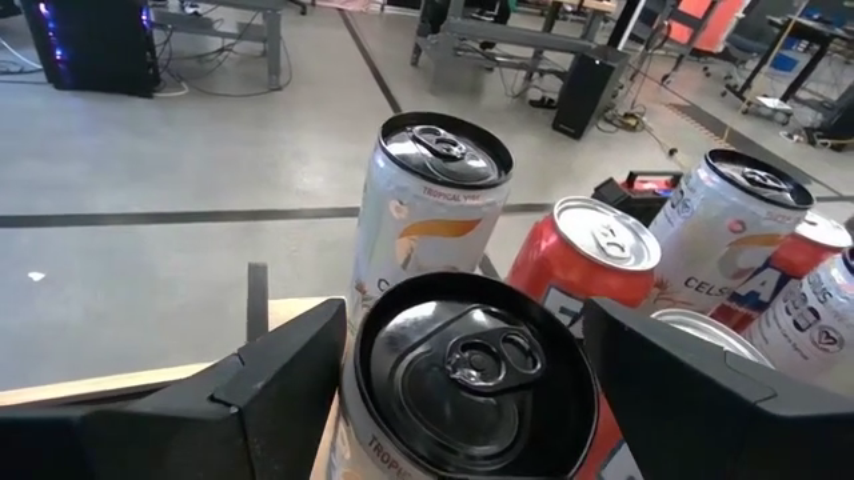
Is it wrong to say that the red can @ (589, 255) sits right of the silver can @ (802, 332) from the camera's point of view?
yes
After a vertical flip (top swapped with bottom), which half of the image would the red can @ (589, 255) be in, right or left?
right
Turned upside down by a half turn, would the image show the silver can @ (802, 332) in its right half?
no
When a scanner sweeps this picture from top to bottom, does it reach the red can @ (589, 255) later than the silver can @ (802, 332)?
no
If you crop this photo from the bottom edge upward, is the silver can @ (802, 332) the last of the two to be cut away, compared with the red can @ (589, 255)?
no
